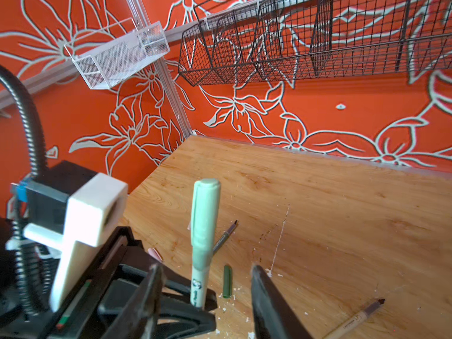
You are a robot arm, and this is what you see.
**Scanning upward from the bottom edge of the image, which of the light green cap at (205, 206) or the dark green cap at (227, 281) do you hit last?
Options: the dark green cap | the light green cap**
the light green cap

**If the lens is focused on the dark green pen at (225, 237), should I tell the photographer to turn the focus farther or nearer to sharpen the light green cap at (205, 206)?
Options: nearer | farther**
nearer

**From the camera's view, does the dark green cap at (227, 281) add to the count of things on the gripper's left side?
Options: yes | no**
no

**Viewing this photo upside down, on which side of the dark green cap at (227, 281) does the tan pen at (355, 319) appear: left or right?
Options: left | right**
left

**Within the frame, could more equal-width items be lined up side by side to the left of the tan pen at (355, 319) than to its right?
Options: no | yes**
yes

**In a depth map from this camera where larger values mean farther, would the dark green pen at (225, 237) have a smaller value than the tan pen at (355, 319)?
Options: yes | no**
no

